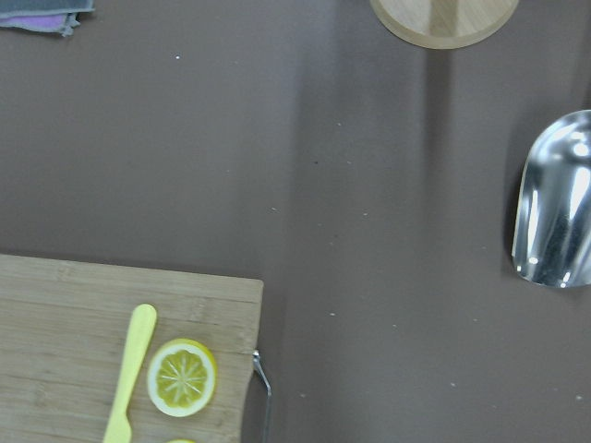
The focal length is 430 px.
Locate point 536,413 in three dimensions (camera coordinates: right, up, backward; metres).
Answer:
(0.201, -0.163, -0.356)

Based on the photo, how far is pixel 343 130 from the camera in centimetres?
41.1

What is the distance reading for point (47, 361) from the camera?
1.266 feet

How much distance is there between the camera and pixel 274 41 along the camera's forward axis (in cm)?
43.3

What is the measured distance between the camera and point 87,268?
15.64 inches

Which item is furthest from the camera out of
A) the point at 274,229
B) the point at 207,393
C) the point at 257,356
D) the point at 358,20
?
the point at 358,20

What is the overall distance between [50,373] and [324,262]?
267mm

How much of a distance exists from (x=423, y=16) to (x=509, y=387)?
348mm

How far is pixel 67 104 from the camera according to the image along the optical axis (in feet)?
1.46

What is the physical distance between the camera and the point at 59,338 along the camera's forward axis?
388 millimetres

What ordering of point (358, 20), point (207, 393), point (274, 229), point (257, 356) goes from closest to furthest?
point (207, 393) < point (257, 356) < point (274, 229) < point (358, 20)

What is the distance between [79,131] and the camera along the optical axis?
0.44m

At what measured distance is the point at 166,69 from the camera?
43.9 cm

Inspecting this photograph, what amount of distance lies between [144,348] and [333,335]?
0.17 m

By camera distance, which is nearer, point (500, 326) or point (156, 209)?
point (500, 326)

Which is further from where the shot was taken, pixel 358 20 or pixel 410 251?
pixel 358 20

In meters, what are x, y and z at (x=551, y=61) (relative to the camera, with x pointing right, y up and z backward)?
(0.241, 0.150, -0.402)

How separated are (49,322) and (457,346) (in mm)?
368

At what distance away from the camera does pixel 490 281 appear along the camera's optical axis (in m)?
0.38

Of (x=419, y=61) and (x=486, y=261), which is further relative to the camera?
(x=419, y=61)

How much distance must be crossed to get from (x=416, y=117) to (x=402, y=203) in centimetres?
8.5

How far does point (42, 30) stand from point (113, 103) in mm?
118

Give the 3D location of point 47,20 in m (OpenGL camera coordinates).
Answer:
(-0.267, 0.214, -0.455)
